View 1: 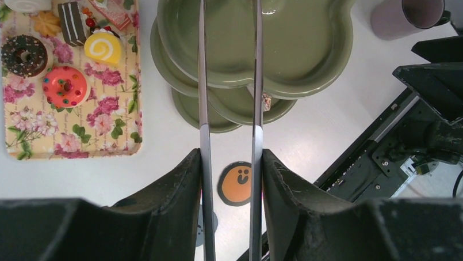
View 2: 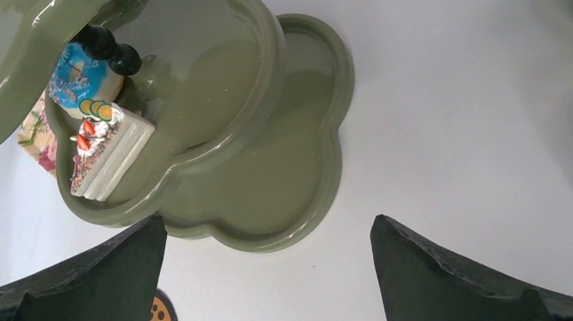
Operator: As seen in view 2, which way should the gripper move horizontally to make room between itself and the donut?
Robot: right
